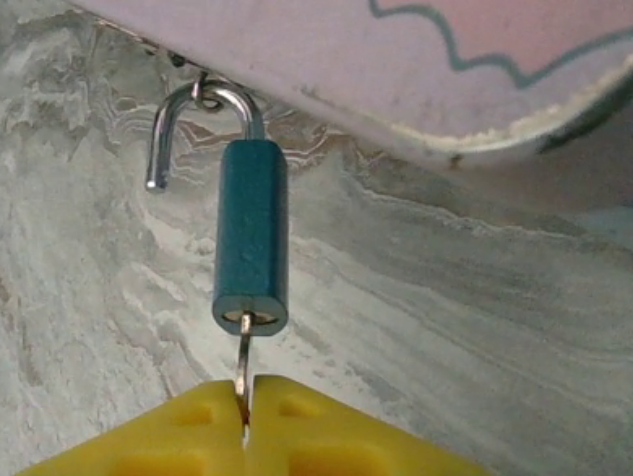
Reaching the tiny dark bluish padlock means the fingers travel 1 mm right, 29 mm up and 18 mm forward.
